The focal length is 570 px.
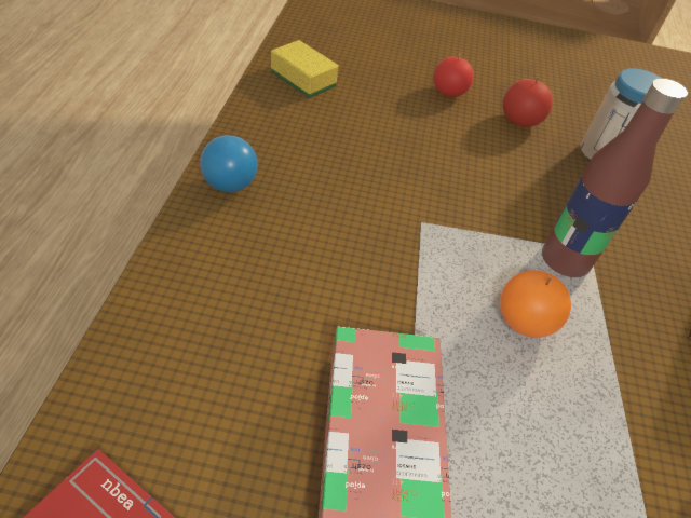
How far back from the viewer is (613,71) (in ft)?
3.30

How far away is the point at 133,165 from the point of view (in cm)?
174.7

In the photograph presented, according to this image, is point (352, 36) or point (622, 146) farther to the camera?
point (352, 36)

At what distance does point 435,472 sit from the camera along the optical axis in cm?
43.7

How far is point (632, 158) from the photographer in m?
0.55

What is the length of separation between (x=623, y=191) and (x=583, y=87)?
46.4 cm

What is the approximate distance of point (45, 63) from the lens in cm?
204.8

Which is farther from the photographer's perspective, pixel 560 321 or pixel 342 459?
pixel 560 321

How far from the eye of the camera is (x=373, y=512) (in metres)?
0.41

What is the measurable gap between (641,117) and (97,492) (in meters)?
0.56

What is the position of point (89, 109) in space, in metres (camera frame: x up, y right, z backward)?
(0.495, -0.848, -1.902)

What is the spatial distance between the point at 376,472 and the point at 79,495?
0.22m

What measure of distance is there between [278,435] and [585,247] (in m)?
0.38

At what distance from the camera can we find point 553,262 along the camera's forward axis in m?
0.67

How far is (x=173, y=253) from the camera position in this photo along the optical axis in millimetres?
625

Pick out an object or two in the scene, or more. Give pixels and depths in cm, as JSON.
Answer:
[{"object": "sponge", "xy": [303, 68], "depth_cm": 83.1}, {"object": "bottle", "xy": [611, 185], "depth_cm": 56.6}, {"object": "ball", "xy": [229, 163], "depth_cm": 64.8}]

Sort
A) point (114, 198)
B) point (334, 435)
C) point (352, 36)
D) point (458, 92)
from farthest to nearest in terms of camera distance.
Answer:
point (114, 198)
point (352, 36)
point (458, 92)
point (334, 435)

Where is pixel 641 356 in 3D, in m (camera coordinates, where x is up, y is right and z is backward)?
(-0.103, 0.311, -0.603)
